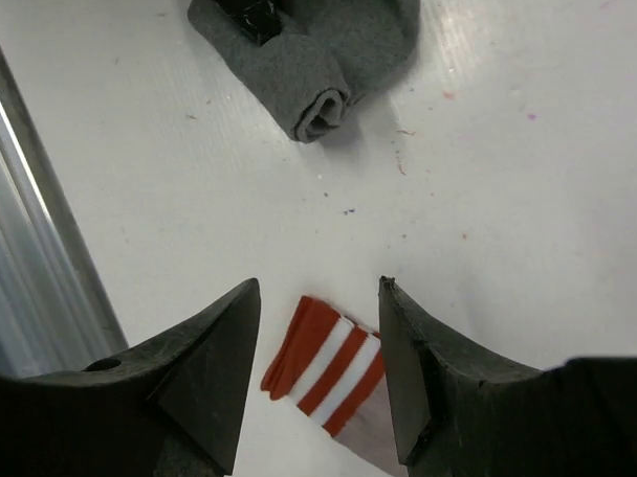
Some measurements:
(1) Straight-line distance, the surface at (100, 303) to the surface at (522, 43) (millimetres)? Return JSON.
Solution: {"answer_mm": 300}
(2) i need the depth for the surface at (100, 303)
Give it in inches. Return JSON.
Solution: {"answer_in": 11.3}
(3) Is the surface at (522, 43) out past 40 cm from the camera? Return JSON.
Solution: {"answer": false}
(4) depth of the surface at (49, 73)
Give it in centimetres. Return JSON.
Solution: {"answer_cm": 26.3}
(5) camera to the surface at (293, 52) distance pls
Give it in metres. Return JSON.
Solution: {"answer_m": 0.188}
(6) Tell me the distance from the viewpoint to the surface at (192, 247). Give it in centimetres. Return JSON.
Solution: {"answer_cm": 26.1}
